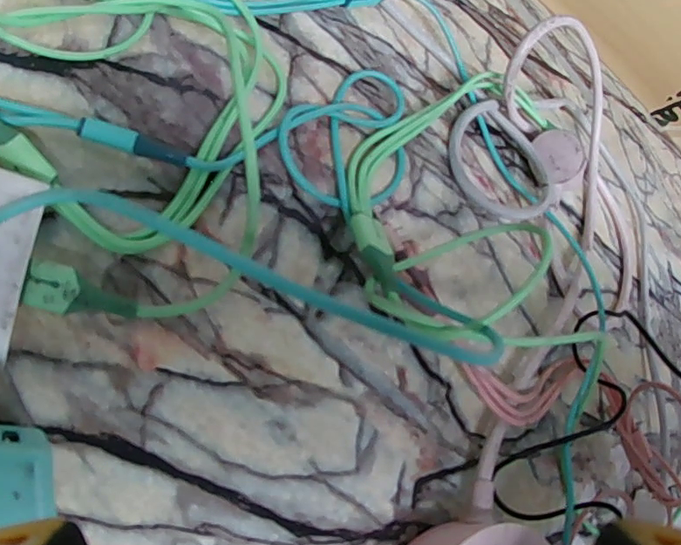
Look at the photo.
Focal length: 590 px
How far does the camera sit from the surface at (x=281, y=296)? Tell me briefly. 221mm from the camera.
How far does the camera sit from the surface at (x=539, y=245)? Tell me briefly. 328mm from the camera.
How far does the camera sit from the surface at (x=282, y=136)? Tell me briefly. 239mm from the camera.
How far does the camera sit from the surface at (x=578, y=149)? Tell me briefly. 321mm from the camera.
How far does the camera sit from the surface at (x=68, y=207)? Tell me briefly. 175mm from the camera.
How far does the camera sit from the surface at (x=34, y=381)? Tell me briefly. 160mm from the camera.
